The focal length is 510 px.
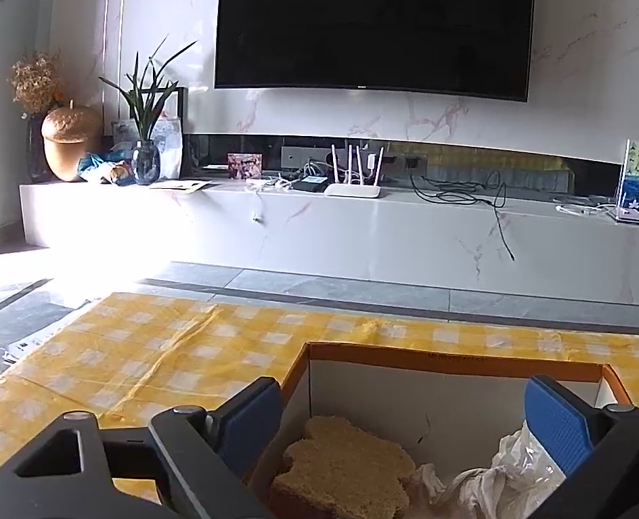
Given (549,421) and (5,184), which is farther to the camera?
(5,184)

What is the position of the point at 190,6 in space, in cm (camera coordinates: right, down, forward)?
(-59.7, -108.7, 196.9)

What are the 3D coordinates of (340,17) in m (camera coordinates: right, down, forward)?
(0.051, -0.897, 1.735)

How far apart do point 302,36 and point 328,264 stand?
870mm

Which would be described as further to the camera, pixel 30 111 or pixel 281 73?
pixel 30 111

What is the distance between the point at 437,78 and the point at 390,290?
78.6 cm

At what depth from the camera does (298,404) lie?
33.2 cm

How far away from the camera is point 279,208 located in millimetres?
1862

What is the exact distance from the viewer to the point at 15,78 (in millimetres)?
1980

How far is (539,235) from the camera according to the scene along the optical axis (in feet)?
5.40

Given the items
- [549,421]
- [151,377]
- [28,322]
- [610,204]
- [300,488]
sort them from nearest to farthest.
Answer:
1. [549,421]
2. [300,488]
3. [151,377]
4. [28,322]
5. [610,204]

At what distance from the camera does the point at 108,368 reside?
20.45 inches

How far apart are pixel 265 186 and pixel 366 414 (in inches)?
65.51

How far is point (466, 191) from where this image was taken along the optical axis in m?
1.88

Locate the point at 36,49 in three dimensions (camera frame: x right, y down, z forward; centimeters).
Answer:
(-156.0, -109.9, 224.5)

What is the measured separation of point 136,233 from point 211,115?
59.2 centimetres

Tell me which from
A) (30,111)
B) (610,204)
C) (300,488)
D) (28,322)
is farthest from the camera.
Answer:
(30,111)

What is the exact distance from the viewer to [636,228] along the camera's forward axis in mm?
1546

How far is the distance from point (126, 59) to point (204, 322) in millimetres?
1957

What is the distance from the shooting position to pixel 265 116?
6.703 feet

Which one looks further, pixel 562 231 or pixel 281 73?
pixel 281 73

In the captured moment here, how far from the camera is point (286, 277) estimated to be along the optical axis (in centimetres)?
190.0

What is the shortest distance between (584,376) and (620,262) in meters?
1.57
